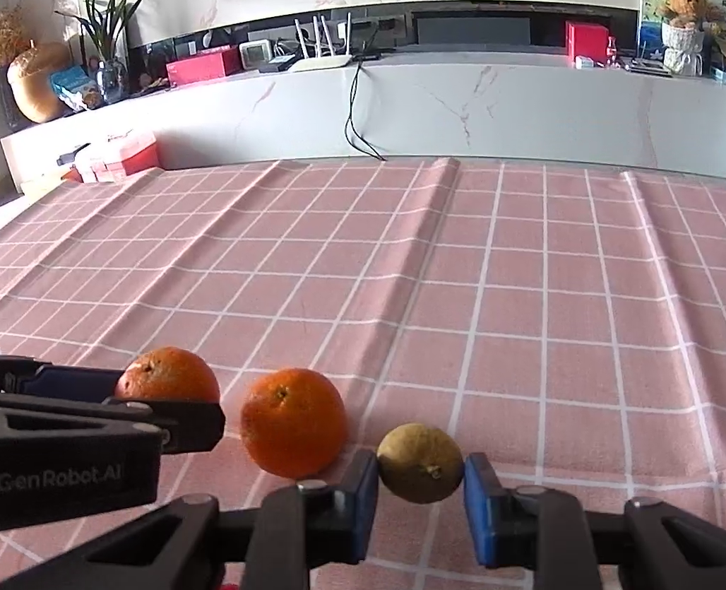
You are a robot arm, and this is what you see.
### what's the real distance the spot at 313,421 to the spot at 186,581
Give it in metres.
0.14 meters

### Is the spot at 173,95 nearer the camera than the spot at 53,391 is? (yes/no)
no

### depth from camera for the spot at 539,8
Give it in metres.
1.53 meters

